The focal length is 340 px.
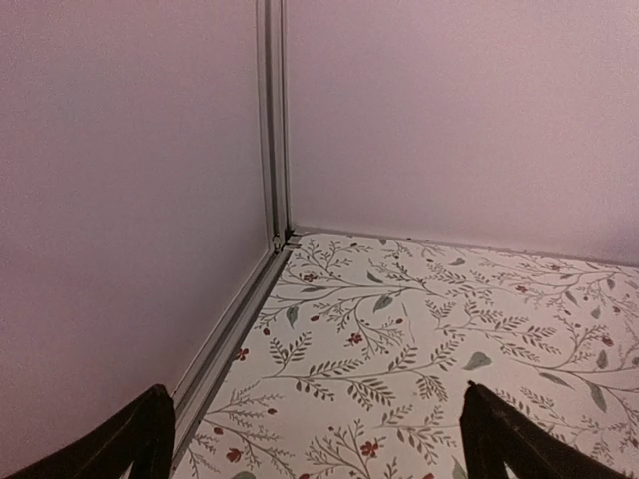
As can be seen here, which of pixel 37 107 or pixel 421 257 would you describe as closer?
pixel 37 107

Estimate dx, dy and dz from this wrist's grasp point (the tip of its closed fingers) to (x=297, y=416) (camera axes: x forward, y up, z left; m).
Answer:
(0.140, -0.086, 0.015)

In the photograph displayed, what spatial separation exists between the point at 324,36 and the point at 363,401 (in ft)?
1.37

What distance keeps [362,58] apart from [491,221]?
29.1 cm

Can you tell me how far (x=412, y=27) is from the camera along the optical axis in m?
0.36

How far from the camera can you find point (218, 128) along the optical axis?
333mm

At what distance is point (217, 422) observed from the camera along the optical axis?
0.740 feet

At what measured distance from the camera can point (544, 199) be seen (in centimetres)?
41.5

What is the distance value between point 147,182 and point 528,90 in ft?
1.47

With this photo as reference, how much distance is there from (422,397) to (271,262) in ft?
0.94

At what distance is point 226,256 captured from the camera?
38.5cm

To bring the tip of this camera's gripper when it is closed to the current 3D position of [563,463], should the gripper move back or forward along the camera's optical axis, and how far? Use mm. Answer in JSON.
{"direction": "back", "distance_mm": 46}

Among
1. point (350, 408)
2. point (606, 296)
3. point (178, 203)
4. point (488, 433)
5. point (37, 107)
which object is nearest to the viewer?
point (488, 433)

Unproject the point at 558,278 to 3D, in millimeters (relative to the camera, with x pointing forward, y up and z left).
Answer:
(373, -58, -323)

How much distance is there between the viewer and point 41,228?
0.14 meters

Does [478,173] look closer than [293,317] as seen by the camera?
No

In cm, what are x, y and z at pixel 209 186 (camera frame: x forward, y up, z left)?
(33.0, 5.0, 10.8)

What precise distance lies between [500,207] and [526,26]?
25.5 centimetres

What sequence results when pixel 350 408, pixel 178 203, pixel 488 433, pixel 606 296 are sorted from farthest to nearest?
pixel 606 296, pixel 178 203, pixel 350 408, pixel 488 433

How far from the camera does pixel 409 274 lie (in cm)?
39.4

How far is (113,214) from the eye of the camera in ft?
0.66

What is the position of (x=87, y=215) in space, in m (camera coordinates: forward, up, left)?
(0.177, 0.012, 0.141)

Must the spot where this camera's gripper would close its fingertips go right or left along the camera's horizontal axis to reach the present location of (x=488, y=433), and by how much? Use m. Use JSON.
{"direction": "right", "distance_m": 0.047}

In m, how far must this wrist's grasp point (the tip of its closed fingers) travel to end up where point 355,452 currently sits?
0.15

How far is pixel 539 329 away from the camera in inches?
11.71

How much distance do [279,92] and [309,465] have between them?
42.2 centimetres

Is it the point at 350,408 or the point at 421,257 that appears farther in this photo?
the point at 421,257
